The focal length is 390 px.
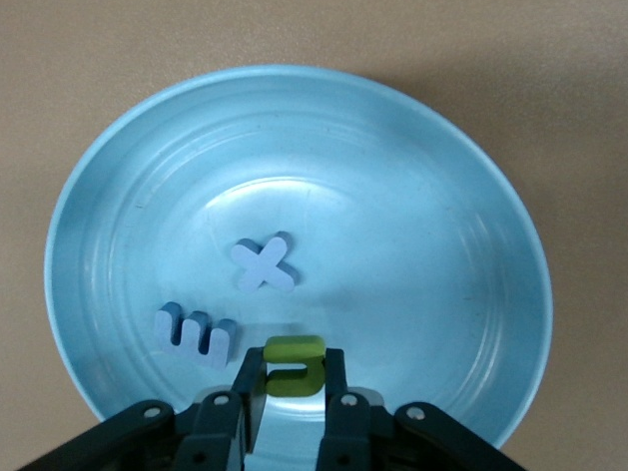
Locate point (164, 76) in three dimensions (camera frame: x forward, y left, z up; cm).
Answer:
(15.4, 6.0, 6.3)

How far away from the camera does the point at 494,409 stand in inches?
6.12

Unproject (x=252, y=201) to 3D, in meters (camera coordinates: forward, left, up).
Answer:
(0.161, 0.026, 0.014)

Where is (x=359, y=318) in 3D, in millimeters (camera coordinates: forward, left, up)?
(171, -20, -37)

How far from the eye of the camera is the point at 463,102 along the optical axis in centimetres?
14.4

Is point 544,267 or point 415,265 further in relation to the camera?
point 415,265

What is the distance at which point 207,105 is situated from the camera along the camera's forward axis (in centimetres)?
13.8

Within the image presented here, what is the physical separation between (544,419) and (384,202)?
133mm

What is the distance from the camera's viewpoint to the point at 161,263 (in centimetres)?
17.4

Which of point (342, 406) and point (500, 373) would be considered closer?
point (342, 406)

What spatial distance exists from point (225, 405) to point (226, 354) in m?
0.06

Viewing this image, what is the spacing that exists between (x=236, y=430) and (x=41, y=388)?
17.5cm

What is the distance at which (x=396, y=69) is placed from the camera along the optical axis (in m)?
0.14

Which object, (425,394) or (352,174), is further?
(425,394)

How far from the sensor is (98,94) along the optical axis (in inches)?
6.29

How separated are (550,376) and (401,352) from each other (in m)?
0.07

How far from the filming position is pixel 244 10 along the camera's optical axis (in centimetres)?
14.4

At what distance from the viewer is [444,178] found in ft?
0.46

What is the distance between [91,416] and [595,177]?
272 mm

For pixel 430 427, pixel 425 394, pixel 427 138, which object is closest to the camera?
pixel 430 427

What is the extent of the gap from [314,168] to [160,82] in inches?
2.80

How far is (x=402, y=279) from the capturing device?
16.3cm

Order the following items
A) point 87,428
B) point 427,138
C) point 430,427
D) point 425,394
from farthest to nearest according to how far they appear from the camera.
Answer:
point 87,428, point 425,394, point 427,138, point 430,427
